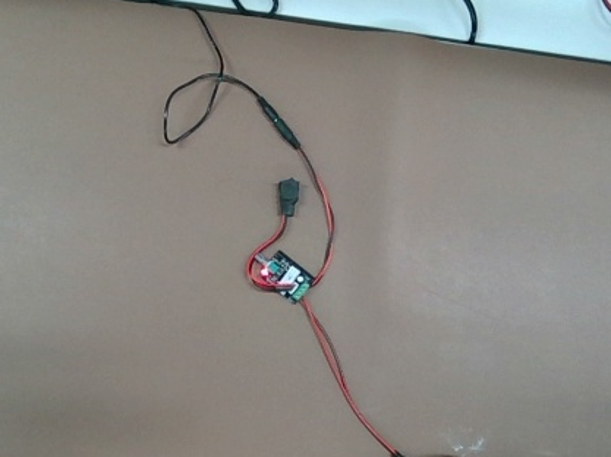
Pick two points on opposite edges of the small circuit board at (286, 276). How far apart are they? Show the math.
Real span ≈ 5.2 cm
Opposite edges: (268, 261), (306, 293)
Span in the image = √((306 − 268)² + (293 − 261)²) = 50 px
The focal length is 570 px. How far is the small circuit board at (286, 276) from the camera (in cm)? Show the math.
Distance from the camera = focal length × real span / span in the image = 570 × 5.2 / 50 = 59.3 cm
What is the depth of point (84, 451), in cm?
59.0
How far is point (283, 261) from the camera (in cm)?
59.2
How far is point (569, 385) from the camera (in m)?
0.605
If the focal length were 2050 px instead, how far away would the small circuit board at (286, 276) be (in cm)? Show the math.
Distance from the camera = focal length × real span / span in the image = 2050 × 5.2 / 50 = 213.2 cm
